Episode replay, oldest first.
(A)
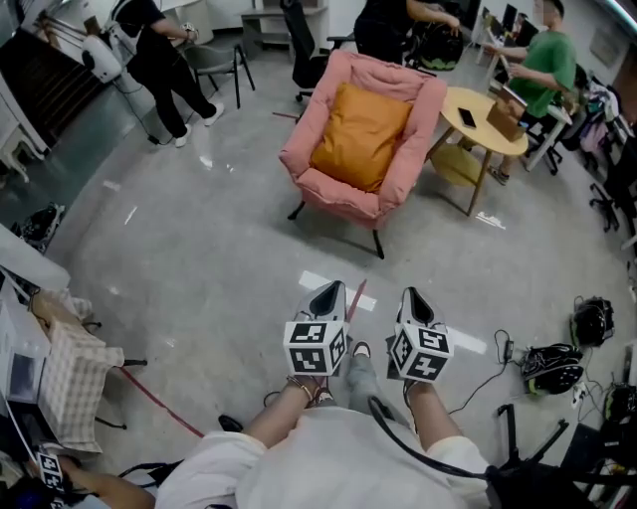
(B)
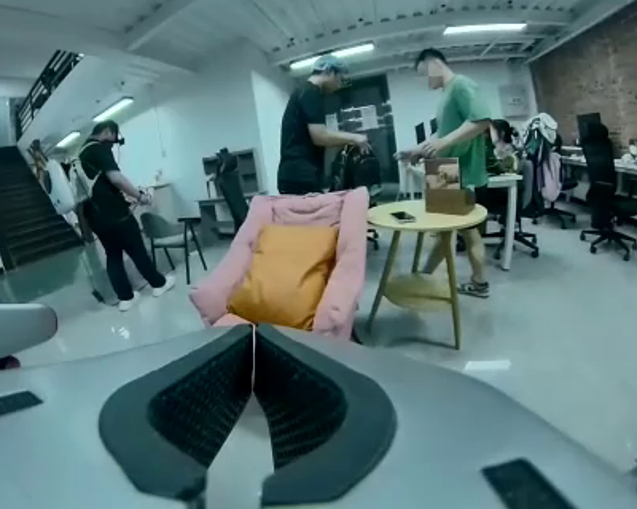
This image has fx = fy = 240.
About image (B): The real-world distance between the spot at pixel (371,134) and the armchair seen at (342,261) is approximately 4.5m.
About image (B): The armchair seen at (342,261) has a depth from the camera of 1.0m.
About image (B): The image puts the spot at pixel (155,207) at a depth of 3.1m.
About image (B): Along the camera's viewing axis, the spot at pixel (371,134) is 4.6m out.
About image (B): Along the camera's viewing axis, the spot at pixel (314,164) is 1.4m out.
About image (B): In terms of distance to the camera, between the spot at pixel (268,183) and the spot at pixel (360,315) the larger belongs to the spot at pixel (268,183).
